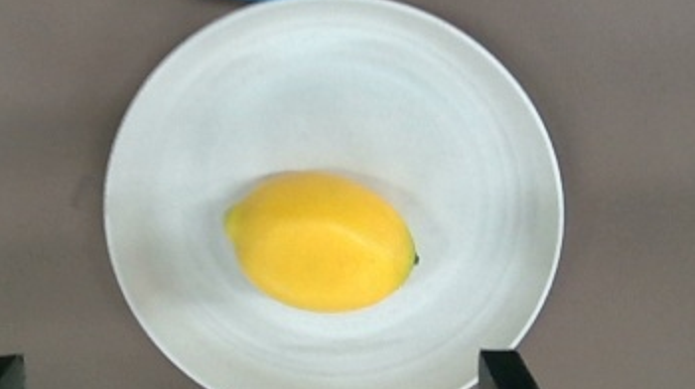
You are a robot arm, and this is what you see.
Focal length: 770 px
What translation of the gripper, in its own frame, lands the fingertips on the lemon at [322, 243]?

2.1 cm right, 2.9 cm down and 17.2 cm forward

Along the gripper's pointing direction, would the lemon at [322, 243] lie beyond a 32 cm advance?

no

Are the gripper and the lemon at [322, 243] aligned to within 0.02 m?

no

